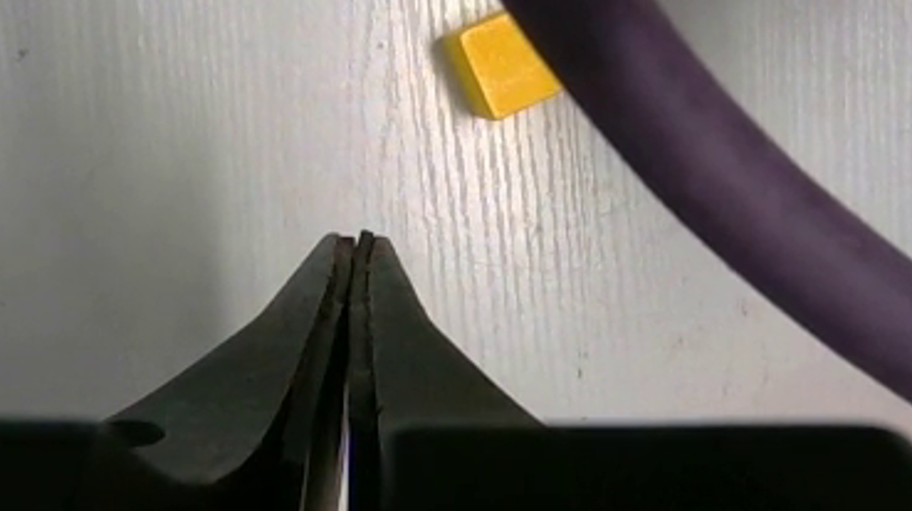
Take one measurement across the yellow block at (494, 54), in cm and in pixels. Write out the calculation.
True span ~ 2.4 cm
Endpoints: (479, 24), (522, 110)
Apparent span = sqrt((522 - 479)**2 + (110 - 24)**2) = 96 px
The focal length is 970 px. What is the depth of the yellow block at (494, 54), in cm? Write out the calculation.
Depth = focal length * true span / apparent span = 970 * 2.4 / 96 = 24.2 cm
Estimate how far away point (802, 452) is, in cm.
3.4
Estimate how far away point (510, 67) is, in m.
0.246
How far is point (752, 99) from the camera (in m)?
0.279
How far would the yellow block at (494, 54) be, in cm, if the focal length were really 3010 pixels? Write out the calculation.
Depth = focal length * true span / apparent span = 3010 * 2.4 / 96 = 75.2 cm
